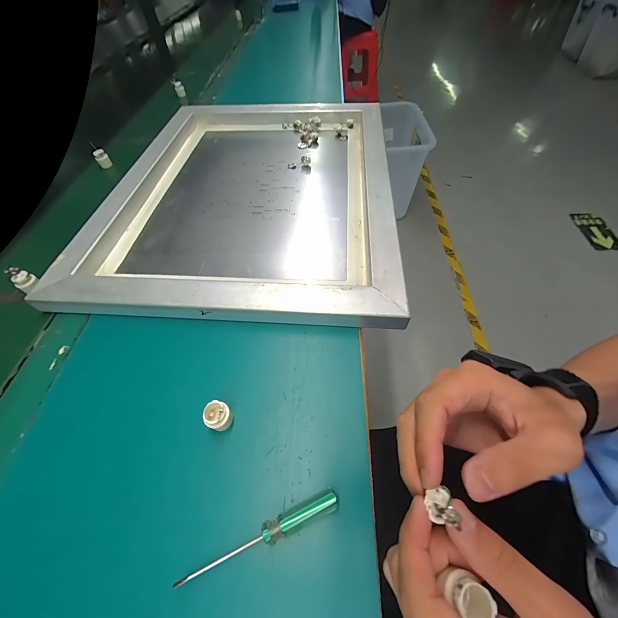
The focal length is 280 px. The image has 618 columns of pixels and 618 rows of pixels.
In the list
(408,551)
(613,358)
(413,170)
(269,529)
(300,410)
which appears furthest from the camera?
(413,170)

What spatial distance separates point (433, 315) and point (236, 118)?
0.972 metres

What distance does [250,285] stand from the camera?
0.307 m

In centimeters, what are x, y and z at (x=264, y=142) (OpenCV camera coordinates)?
(-8.9, -33.6, 56.5)

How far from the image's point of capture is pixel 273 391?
26.5 centimetres

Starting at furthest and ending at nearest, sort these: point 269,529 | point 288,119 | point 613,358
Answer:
point 288,119 → point 613,358 → point 269,529

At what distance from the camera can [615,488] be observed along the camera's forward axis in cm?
26.0

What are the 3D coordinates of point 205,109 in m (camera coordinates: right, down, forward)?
(-0.218, -0.422, 0.593)

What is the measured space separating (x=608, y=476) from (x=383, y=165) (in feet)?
1.434

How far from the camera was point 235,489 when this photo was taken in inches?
8.86

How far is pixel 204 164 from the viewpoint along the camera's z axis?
510mm

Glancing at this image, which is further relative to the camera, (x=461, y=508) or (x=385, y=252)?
(x=385, y=252)

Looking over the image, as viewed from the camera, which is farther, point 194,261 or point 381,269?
point 194,261

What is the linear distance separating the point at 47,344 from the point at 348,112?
2.019 feet

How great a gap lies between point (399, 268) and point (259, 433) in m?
0.221

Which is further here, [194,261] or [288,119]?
[288,119]

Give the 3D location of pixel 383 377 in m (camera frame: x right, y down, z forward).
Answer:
(0.300, 0.274, 1.128)

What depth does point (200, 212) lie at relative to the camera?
0.426 m

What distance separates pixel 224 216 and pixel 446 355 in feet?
3.256

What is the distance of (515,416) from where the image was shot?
0.571ft

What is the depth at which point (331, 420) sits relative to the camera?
24.8 centimetres

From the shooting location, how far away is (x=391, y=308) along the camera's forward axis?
28.2 centimetres
